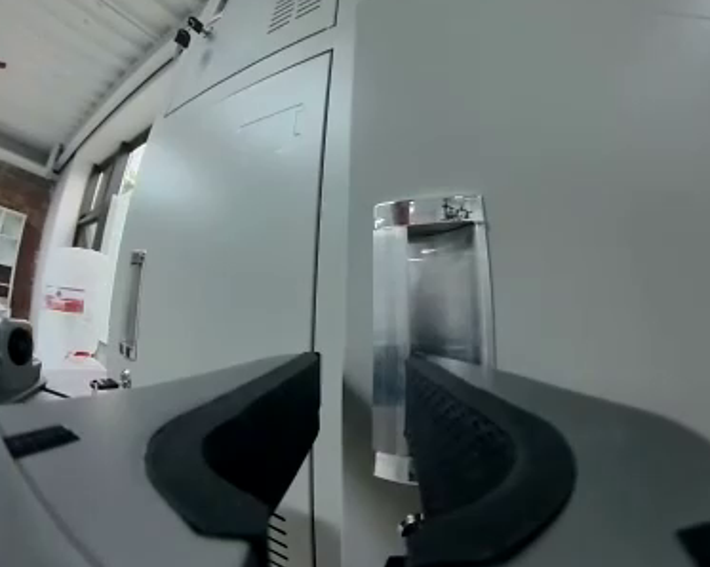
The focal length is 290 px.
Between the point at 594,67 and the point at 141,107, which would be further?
the point at 141,107

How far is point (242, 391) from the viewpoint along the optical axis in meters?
0.075

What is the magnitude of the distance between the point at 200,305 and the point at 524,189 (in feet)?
0.715

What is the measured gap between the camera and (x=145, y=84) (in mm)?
1516

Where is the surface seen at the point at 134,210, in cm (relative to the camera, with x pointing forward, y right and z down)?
(28.3, -26.0, -7.3)

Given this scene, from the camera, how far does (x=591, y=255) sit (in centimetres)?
10.8

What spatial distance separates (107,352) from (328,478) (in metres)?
0.299

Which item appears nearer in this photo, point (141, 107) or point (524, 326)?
point (524, 326)

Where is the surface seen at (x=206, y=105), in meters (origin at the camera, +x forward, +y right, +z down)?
(0.240, -0.158, -0.176)

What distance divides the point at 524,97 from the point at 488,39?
1.84 inches

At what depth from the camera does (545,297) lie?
11.6 cm

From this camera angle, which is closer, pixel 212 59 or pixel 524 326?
pixel 524 326

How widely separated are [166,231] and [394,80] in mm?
235

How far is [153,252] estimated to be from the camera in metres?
0.246

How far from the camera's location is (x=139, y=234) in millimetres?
266

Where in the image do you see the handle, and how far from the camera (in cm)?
(431, 282), 12.2 cm

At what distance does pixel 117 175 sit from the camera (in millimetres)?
2192

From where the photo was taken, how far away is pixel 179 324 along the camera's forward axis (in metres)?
0.212
